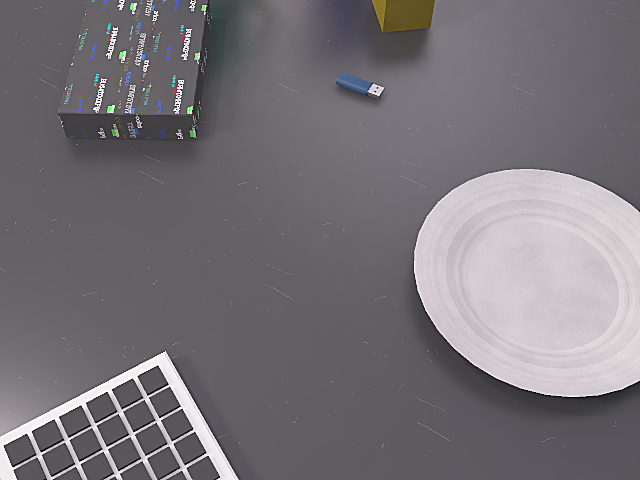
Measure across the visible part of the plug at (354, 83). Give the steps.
True span ~ 4.3 cm
Endpoints: (338, 77), (381, 93)
Apparent span = sqrt((381 - 338)**2 + (93 - 77)**2) = 46 px
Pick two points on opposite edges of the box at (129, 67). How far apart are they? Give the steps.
True span ~ 11.8 cm
Endpoints: (70, 67), (204, 69)
Apparent span = sqrt((204 - 70)**2 + (69 - 67)**2) = 134 px
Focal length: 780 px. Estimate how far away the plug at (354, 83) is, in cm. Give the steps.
Distance from the camera = focal length * true span / apparent span = 780 * 4.3 / 46 = 72.9 cm
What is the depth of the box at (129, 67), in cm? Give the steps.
Distance from the camera = focal length * true span / apparent span = 780 * 11.8 / 134 = 68.7 cm
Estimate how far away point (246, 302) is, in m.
0.60
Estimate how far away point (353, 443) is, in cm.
53.4
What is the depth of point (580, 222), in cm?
63.6
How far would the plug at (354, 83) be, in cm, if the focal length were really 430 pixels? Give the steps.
Distance from the camera = focal length * true span / apparent span = 430 * 4.3 / 46 = 40.2 cm
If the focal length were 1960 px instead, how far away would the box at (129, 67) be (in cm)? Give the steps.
Distance from the camera = focal length * true span / apparent span = 1960 * 11.8 / 134 = 172.6 cm
